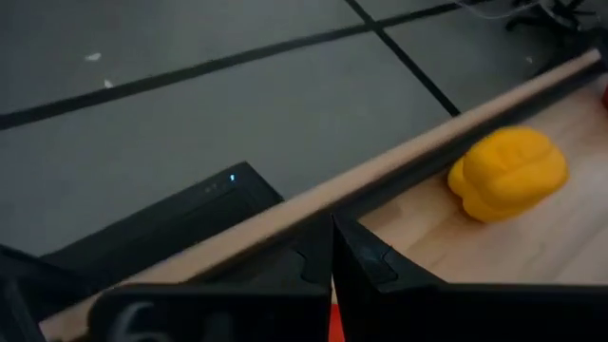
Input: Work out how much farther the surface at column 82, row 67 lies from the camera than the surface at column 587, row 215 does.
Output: 0.976 m.
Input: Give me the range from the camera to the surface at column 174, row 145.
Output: 1.176 m.
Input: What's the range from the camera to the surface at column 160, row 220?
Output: 0.538 m.
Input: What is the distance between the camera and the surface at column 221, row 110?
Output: 1.302 m.
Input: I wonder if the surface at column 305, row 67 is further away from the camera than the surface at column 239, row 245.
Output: Yes.
